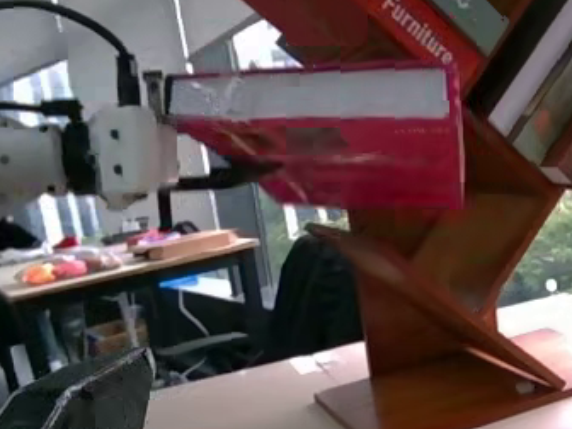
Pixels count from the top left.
Prompt: Measure pixel x=424, y=38 to pixel x=387, y=28, straight line. Give it in centimetres. Leave out the unit.
Response: 2.7

Prompt: how far away is pixel x=416, y=237 from pixel x=511, y=102
Give it in centimetres. Leave out the unit.
Response: 16.1

Prompt: Depth to pixel x=138, y=361, please. Give it in centimetres. Leave out the unit.
Response: 9.6

Prompt: Between pixel x=416, y=237 and pixel x=511, y=172, what's closest to the camera?
Response: pixel x=511, y=172

Prompt: please estimate depth for pixel x=142, y=79
Give it in centimetres. Leave out the unit.
Response: 41.1

Prompt: Give the depth of pixel x=511, y=102 relative to the camera. Give it in centimetres. Leave out the unit.
Response: 47.1

